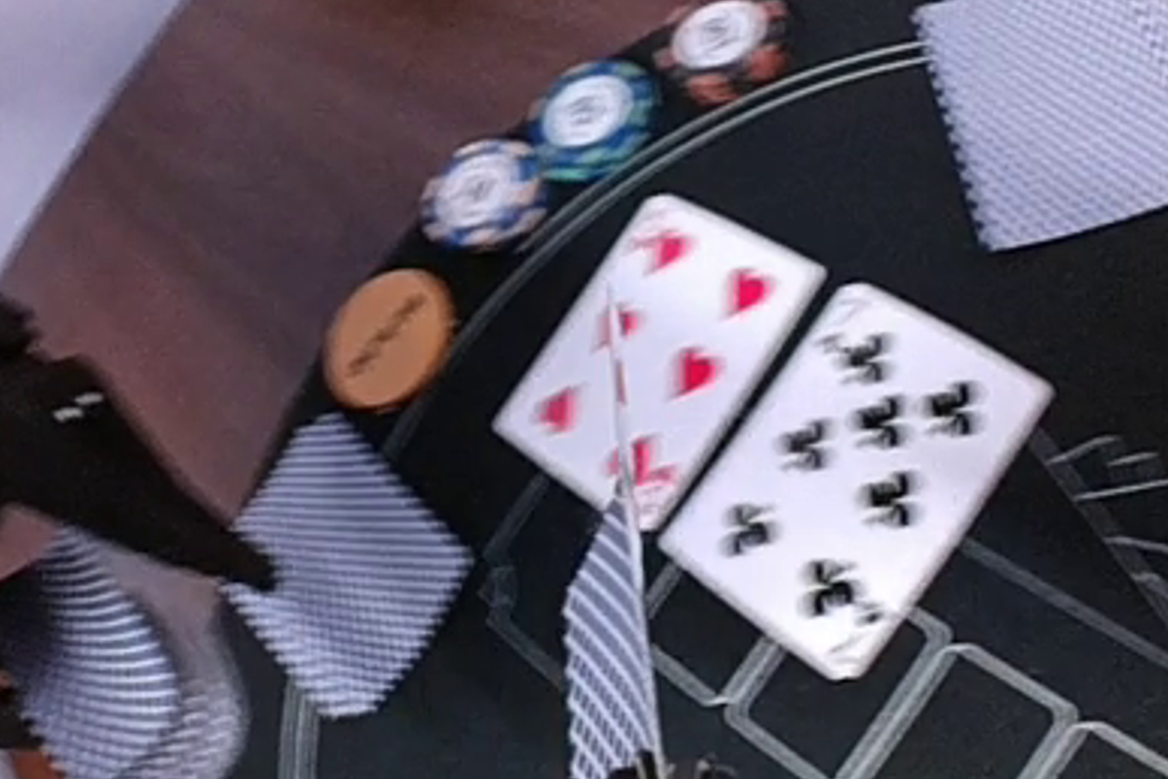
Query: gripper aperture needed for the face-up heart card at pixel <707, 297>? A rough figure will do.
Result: 9 cm.
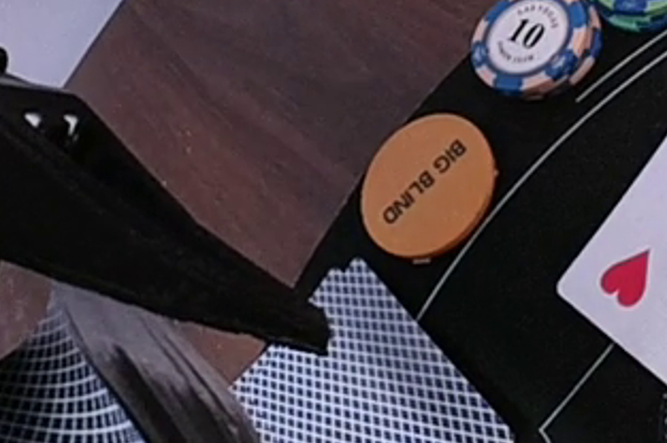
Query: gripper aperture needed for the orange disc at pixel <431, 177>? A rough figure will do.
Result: 5 cm.
